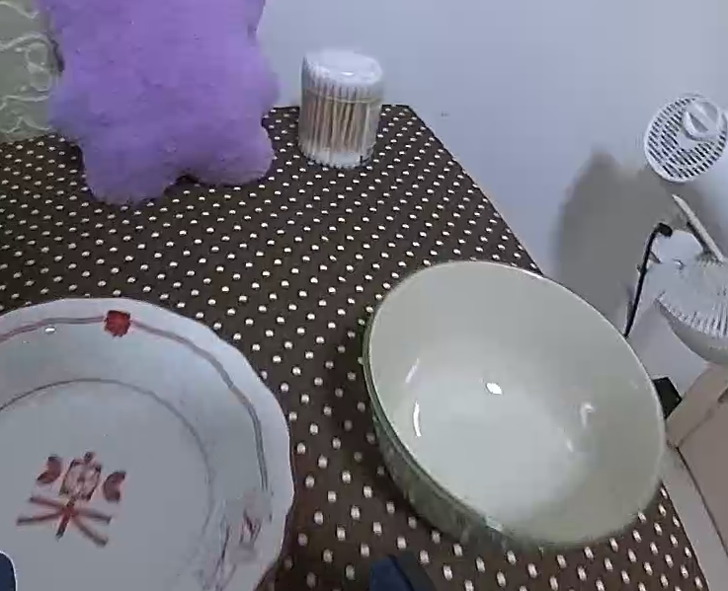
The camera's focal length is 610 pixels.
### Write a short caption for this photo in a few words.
Dishes on a polka-dot tablecloth

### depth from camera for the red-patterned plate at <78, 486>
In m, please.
0.217 m.

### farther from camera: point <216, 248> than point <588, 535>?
Yep.

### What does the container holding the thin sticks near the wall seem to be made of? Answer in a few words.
Clear plastic

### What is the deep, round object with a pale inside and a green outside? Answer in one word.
Bowl

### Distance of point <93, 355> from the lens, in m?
0.250 m.

